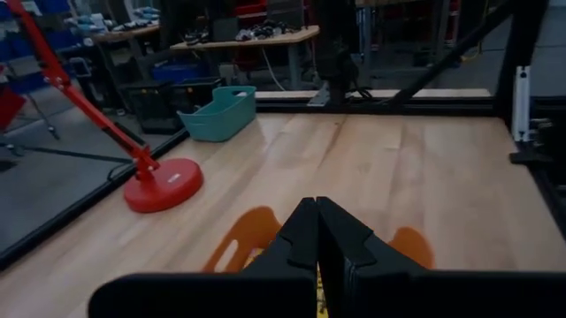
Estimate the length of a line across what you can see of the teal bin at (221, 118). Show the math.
Physical size ≈ 20.3 cm
Edge pixels: (190, 134), (255, 92)
Size in pixels = sqrt((255 - 190)^2 + (134 - 92)^2) = 77 px
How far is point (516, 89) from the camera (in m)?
0.557
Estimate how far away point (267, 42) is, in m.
2.621
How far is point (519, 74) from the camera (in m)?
0.557
